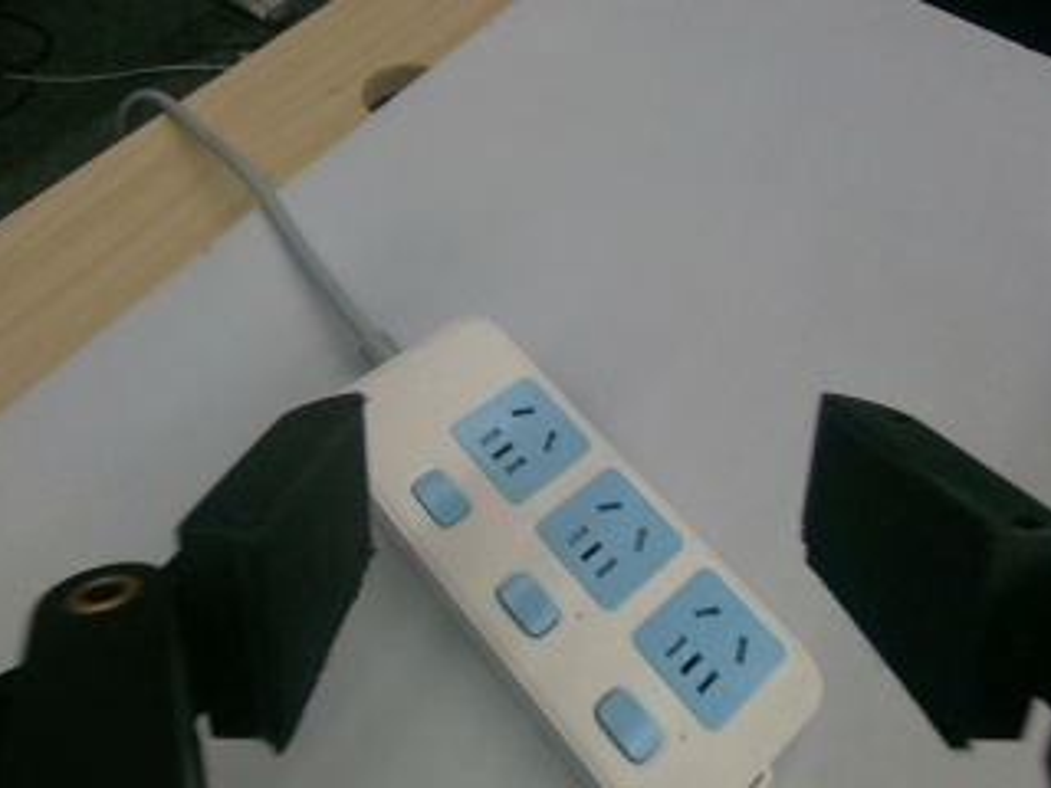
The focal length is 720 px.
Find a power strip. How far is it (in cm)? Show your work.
Location: (602, 576)
Opposite edges: (484, 654), (657, 493)
Span in the image = √((657 − 484)² + (654 − 493)²) = 236 px
Physical span ≈ 7.2 cm
Depth = focal length × physical span / span in the image = 720 × 7.2 / 236 = 22.0 cm
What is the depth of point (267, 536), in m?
0.069
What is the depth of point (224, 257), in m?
0.289
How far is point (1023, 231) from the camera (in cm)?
33.9
